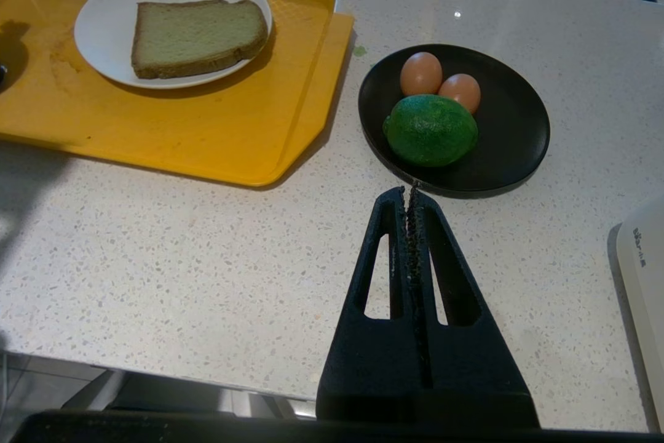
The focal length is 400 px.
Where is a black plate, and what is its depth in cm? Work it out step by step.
Pixel: (503, 160)
Edge pixels: (360, 88), (545, 154)
Apparent span = √((545 − 360)² + (154 − 88)²) = 196 px
Actual span ≈ 20.0 cm
Distance = focal length × actual span / apparent span = 400 × 20.0 / 196 = 40.8 cm
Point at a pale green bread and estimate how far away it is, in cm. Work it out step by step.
Pixel: (197, 35)
Edge pixels: (134, 40), (266, 36)
Apparent span = √((266 − 134)² + (40 − 36)²) = 132 px
Actual span ≈ 13.4 cm
Distance = focal length × actual span / apparent span = 400 × 13.4 / 132 = 40.6 cm
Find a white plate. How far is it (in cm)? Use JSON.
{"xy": [93, 20], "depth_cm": 42.2}
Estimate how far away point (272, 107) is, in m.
0.411
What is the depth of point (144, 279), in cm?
31.8
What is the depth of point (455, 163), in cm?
39.1
